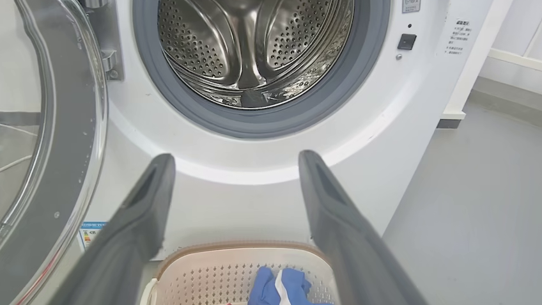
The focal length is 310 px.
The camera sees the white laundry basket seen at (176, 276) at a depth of five hundred eleven millimetres.
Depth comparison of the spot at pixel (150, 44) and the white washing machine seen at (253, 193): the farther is the white washing machine seen at (253, 193).
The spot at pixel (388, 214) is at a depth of six hundred fifty-three millimetres.
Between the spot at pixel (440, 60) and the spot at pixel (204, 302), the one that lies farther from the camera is the spot at pixel (204, 302).
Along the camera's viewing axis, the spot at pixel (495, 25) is one thousand one hundred forty millimetres out.
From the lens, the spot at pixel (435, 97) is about five hundred millimetres away.
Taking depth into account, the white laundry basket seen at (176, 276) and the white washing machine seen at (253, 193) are one hundred eighty-six millimetres apart.
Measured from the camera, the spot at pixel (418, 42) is four hundred sixty-one millimetres away.
